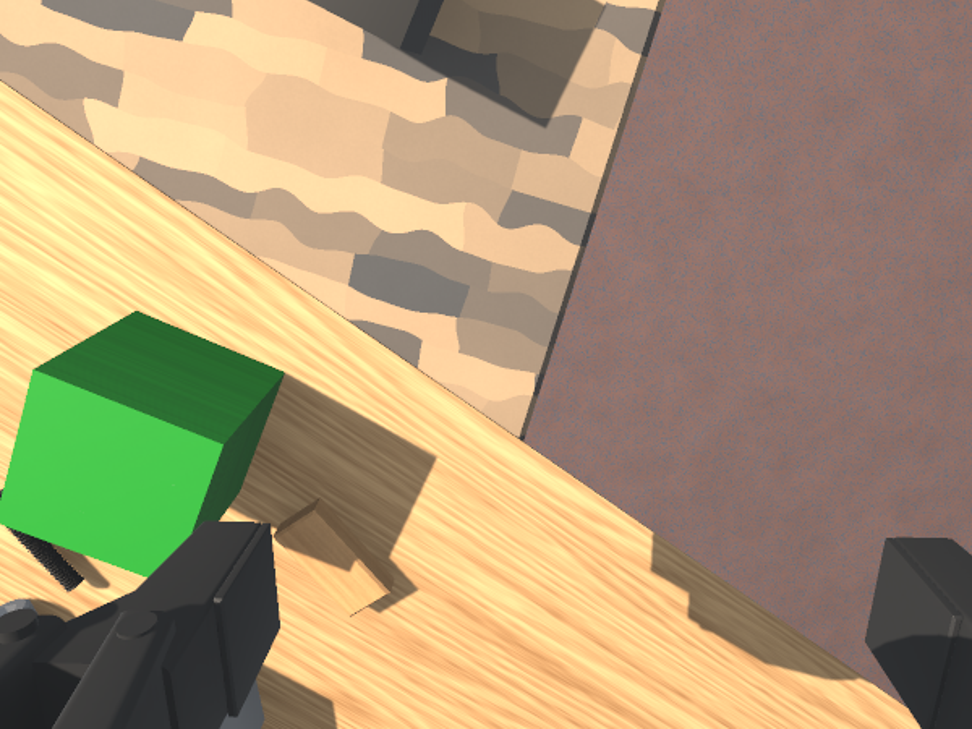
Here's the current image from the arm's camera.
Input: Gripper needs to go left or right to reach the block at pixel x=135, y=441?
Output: The side of the gripper that the block at pixel x=135, y=441 is on is the left.
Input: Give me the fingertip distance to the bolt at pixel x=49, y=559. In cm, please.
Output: The bolt at pixel x=49, y=559 is located 18.7 cm from the end effector's fingertips.
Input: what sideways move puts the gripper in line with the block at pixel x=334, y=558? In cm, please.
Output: With respect to the gripper tips, the lateral displacement of the block at pixel x=334, y=558 is 6.6 cm left.
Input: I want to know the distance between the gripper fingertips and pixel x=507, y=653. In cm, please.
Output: Pixel x=507, y=653 is located 13.7 cm from the end effector's fingertips.
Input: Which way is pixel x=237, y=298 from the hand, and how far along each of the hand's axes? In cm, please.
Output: The TCP reaches pixel x=237, y=298 after a tool-frame translation of 8.9 cm left, 2.6 cm up and 9.0 cm forward.
